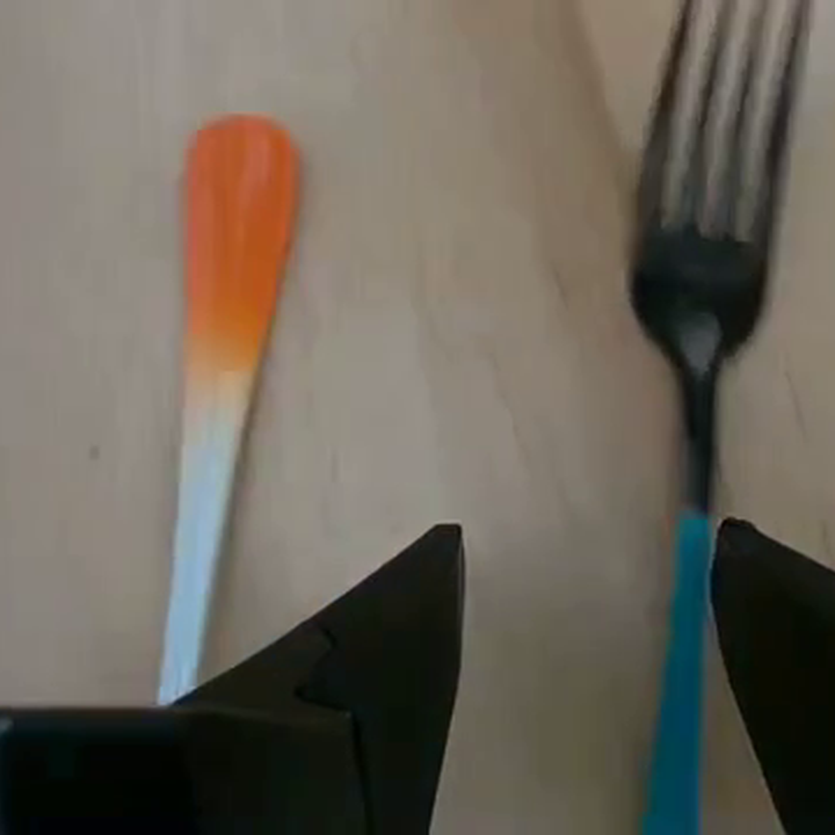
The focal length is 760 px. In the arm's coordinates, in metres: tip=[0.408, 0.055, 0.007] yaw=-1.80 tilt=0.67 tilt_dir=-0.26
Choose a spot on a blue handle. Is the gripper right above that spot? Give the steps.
Blue handle: pixel (683, 662)
Going straight down, the gripper lands at: (586, 564)
Offset right in the image ~ 0.015 m
Offset up in the image ~ -0.016 m
Image right, in the arm's axes = (cos(yaw), sin(yaw)) = (cos(-1.80), sin(-1.80)) = (-0.227, -0.974)
Image up, in the arm's axes = (-sin(yaw), cos(yaw)) = (0.974, -0.227)
Move = offset right * image right + offset up * image up = 0.015 * (-0.227, -0.974) + (-0.016) * (0.974, -0.227) = (-0.019, -0.011) m
Goal = tip + move = (0.408, 0.055) + (-0.019, -0.011) = (0.389, 0.044) m
Distance to move = sqrt((-0.019)**2 + (-0.011)**2) = 0.022 m
Lined up (within 0.02 m)? 0.022 >= 0.02, so no
